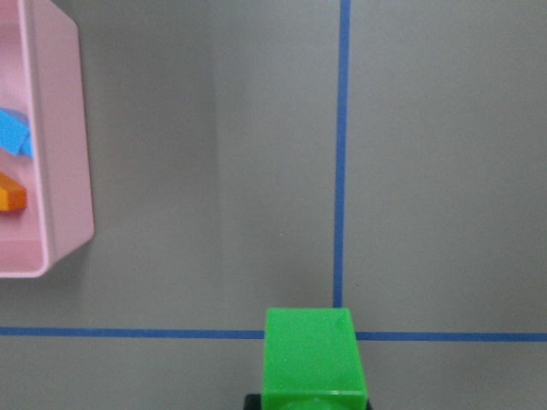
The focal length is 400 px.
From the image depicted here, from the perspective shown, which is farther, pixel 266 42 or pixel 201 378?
pixel 201 378

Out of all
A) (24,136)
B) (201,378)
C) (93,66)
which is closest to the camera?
(24,136)

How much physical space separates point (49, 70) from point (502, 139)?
1.413ft

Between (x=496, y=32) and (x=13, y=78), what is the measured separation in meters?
0.489

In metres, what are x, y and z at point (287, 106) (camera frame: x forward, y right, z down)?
(0.402, 0.013, -0.099)

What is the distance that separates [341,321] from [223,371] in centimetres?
32.7

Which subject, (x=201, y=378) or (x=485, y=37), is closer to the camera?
(x=485, y=37)

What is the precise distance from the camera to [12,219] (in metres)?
0.420

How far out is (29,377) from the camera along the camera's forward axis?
442mm

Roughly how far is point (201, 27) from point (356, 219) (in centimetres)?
25.1

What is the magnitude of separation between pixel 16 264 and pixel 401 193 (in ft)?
1.213

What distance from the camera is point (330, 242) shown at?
16.43 inches

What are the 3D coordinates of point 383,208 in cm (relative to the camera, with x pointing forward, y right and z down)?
(41.2, 11.3, 0.5)

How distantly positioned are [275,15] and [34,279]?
1.240 feet

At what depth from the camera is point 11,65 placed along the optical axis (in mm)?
402

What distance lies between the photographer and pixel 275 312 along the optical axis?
0.157 metres

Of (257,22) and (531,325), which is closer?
(257,22)

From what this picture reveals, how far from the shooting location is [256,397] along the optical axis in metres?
0.159

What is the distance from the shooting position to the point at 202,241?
0.420 metres

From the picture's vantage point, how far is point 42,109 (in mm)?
321

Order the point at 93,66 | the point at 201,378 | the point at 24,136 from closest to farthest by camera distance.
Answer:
the point at 24,136
the point at 93,66
the point at 201,378

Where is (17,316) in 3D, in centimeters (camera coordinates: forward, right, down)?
(43.4, -28.4, 12.5)

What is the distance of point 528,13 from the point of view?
0.387 m
